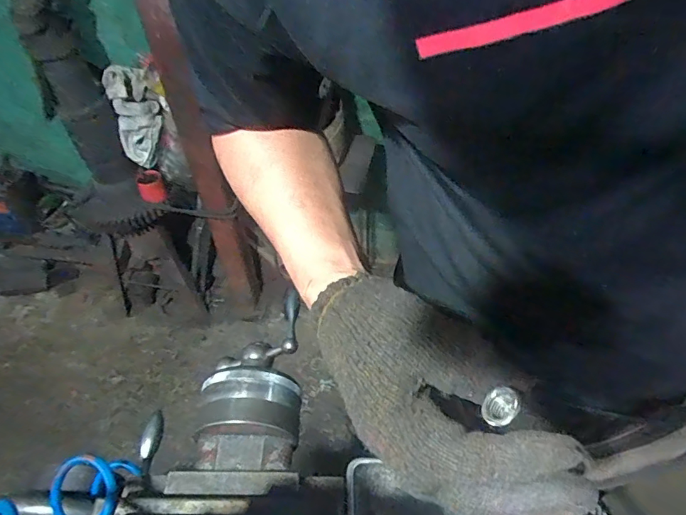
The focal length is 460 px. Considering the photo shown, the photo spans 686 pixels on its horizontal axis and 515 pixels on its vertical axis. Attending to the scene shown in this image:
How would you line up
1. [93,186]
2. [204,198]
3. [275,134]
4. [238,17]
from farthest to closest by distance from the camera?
1. [93,186]
2. [204,198]
3. [275,134]
4. [238,17]

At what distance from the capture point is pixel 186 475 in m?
0.438

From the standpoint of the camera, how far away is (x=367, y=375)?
0.824 ft

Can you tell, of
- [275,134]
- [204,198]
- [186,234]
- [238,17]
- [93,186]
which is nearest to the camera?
[238,17]

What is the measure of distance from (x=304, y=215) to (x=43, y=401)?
4.856ft

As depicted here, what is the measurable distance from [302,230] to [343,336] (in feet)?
0.332

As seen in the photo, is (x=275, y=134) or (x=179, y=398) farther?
(x=179, y=398)

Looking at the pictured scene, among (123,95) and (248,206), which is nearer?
(248,206)

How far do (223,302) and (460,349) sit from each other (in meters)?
1.451

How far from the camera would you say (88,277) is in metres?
1.773

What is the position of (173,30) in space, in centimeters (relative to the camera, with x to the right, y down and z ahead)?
(-33.5, -44.9, 90.3)

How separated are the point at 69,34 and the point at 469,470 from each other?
1.255 metres

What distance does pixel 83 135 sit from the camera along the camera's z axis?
1096 mm

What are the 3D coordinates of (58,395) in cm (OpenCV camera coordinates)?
(-89.8, 43.5, 142.6)

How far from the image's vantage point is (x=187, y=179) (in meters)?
1.282

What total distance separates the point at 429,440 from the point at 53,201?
2.058 metres

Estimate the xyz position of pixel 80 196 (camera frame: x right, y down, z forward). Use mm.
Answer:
(-770, -177, 1326)

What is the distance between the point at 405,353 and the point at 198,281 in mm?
1349

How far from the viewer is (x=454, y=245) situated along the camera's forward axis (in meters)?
0.366

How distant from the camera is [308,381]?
1425 mm

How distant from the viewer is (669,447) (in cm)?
47.3

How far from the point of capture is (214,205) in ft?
3.915

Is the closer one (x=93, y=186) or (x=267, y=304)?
(x=93, y=186)
